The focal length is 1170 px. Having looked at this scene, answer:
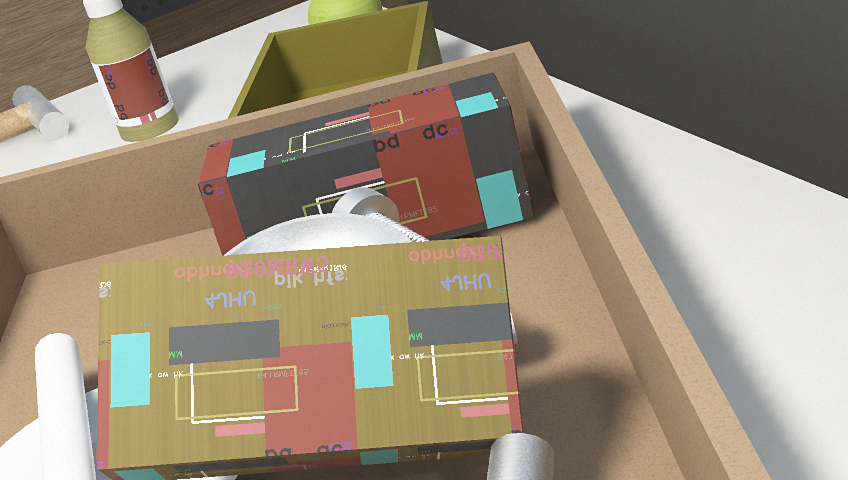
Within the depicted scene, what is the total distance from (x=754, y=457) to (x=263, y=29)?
900 millimetres

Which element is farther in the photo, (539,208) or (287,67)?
(287,67)

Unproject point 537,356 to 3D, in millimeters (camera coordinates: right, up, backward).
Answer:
(60, -61, -618)

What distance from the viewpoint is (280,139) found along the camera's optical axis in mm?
747

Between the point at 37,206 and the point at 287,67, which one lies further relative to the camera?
the point at 287,67

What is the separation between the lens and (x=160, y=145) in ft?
2.639

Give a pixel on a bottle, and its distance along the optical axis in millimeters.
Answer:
[128, 72], 994 millimeters

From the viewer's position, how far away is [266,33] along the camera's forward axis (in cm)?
120.3

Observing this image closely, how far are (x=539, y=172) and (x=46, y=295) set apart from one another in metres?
0.348

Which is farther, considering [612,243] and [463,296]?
[612,243]

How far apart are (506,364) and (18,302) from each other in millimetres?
442

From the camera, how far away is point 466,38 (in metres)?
1.242

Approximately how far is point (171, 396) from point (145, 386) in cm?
1.2

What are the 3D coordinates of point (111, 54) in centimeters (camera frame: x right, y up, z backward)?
(-26.2, 15.6, -98.4)

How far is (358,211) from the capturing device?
2.115ft

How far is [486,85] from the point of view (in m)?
0.746

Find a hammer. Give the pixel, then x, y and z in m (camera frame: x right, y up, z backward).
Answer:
[32, 116], at (-0.361, 0.114, -1.083)

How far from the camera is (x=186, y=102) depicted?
1081 millimetres

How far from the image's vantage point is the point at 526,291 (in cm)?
67.4
